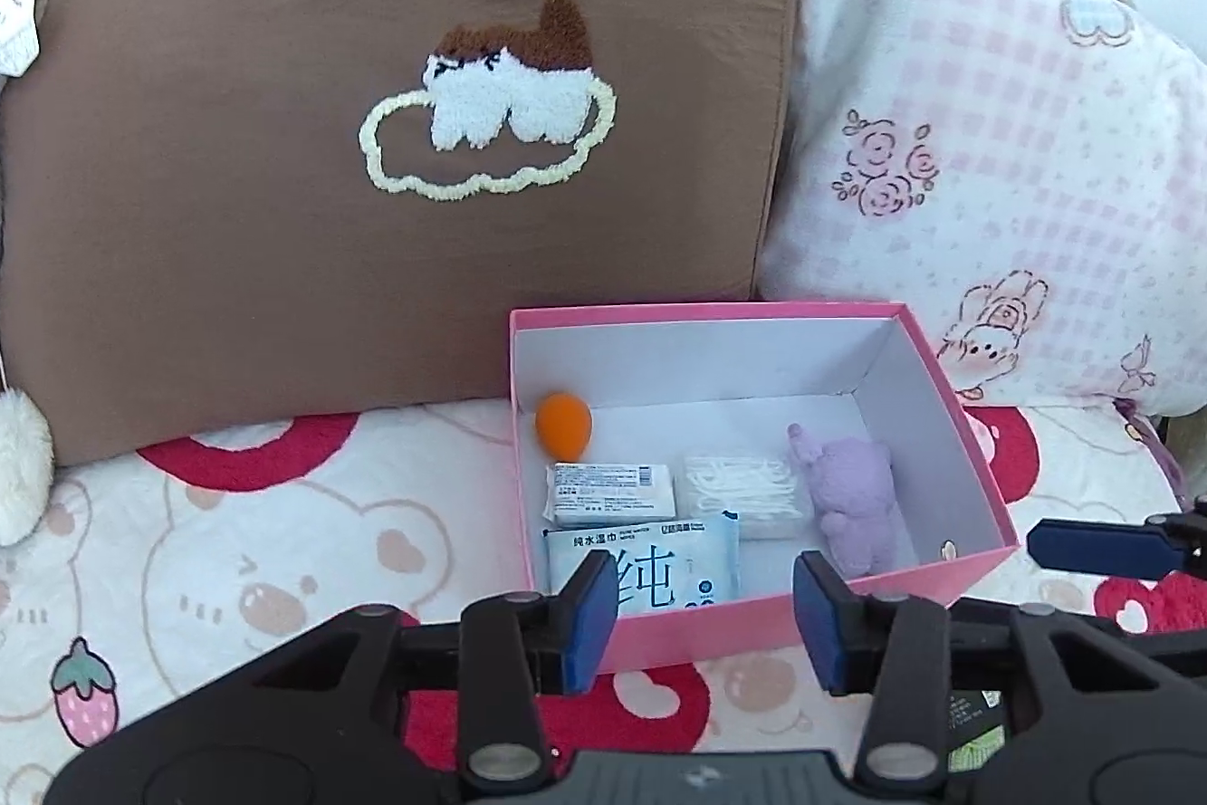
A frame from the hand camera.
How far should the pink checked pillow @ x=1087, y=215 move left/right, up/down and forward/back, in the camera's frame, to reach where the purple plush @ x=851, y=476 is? left 21.5 centimeters, down 20.7 centimeters and back 1.5 centimeters
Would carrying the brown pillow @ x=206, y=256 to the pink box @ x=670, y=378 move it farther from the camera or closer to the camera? farther
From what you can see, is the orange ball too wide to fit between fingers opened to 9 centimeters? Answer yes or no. no
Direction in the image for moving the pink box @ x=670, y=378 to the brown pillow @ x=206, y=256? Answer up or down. up
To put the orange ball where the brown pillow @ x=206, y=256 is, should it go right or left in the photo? left
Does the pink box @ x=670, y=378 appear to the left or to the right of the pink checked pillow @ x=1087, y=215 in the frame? left
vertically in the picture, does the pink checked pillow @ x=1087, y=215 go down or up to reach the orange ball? down
